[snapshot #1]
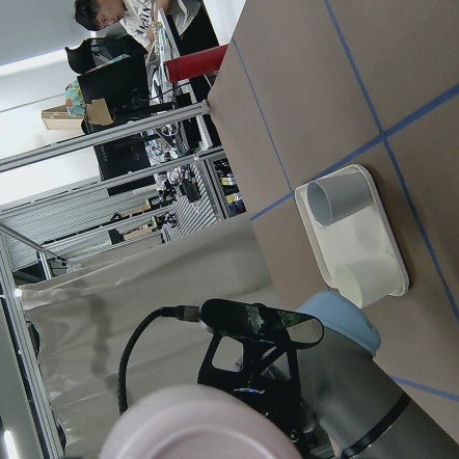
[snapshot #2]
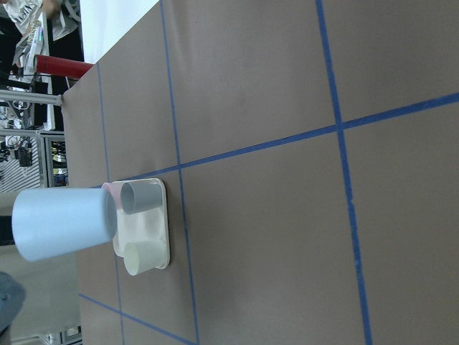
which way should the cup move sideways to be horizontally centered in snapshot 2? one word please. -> right
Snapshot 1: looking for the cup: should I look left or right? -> right
